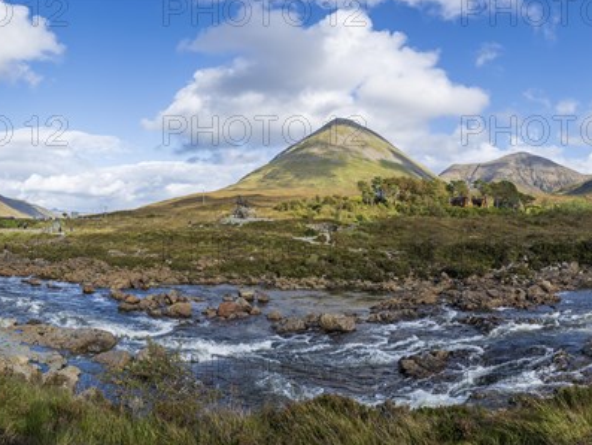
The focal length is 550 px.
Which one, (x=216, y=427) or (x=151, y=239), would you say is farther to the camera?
(x=151, y=239)

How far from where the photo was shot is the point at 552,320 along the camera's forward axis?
27383mm

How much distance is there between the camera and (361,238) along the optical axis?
69.8 metres

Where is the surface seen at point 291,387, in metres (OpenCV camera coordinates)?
(-0.14, 5.46, 18.19)

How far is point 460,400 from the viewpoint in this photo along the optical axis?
53.5ft

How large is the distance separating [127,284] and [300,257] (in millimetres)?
17080

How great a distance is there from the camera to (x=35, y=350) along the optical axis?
22.5m

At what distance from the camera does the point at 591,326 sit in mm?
25655

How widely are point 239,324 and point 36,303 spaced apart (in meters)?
14.1

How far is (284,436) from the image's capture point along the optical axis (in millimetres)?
8415

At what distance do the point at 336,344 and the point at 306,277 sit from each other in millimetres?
21718

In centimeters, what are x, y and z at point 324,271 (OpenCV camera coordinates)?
(245, 417, 4710)

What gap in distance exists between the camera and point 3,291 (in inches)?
1541

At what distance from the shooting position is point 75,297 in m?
37.4

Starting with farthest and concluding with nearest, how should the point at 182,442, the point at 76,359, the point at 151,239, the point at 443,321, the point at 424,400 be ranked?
the point at 151,239 → the point at 443,321 → the point at 76,359 → the point at 424,400 → the point at 182,442

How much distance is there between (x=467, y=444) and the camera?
7721 millimetres

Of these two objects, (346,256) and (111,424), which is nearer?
(111,424)

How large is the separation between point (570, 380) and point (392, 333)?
939 centimetres

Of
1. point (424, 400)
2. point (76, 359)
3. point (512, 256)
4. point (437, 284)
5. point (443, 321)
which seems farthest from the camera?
point (512, 256)

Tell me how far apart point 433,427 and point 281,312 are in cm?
2310

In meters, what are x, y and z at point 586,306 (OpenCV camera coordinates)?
(16.75, 4.86, 31.25)

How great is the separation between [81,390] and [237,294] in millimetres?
21521

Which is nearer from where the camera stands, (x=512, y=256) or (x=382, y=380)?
(x=382, y=380)
